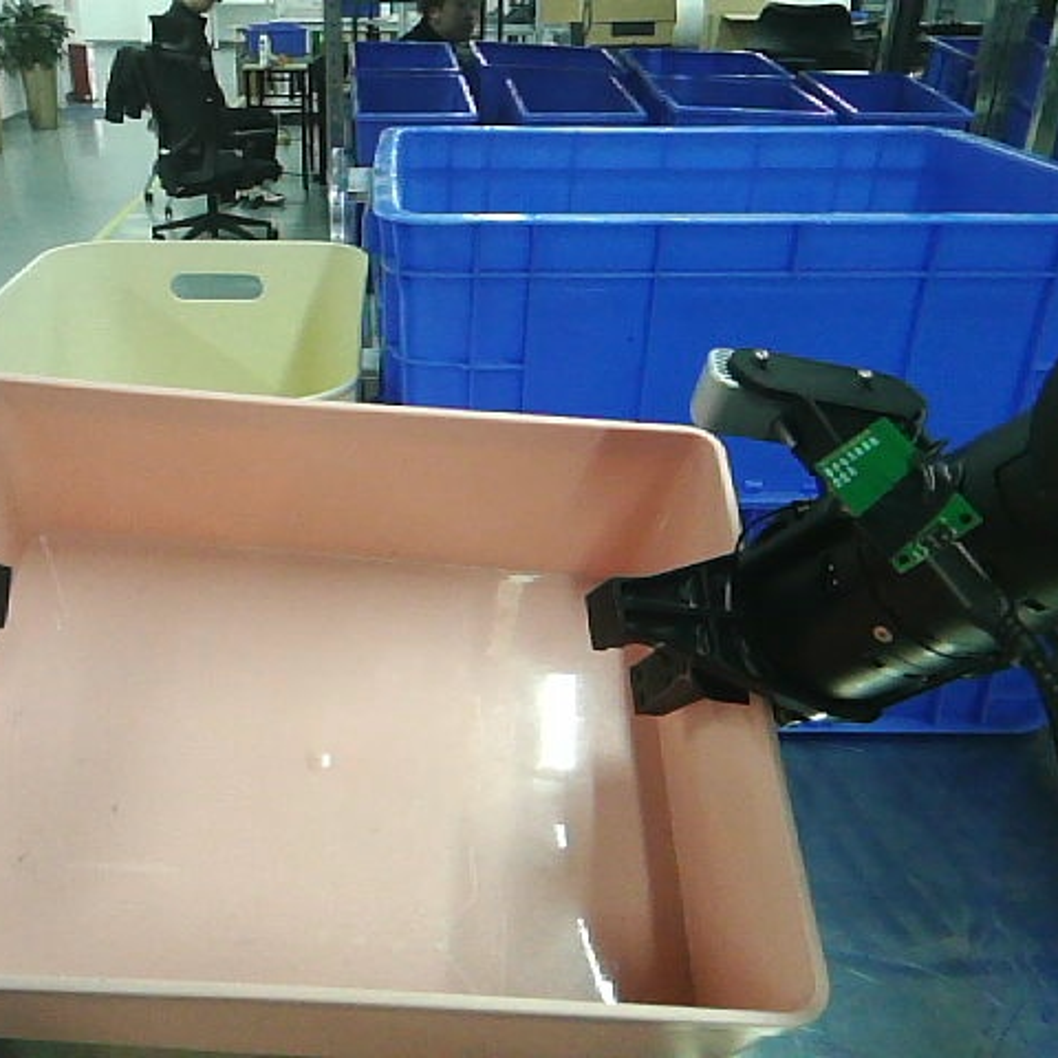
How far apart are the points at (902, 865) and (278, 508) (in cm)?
39.2
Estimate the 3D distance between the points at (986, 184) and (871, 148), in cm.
11.7
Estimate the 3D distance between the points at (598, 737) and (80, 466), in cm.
26.0
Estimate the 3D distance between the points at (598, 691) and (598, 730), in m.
0.021
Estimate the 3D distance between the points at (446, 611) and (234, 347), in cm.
47.2
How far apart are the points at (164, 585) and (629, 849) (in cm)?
23.9
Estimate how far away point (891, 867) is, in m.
0.588
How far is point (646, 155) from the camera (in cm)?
82.5
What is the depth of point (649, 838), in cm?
44.9
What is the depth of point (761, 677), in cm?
36.6
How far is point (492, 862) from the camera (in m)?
0.436
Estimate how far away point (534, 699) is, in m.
0.485
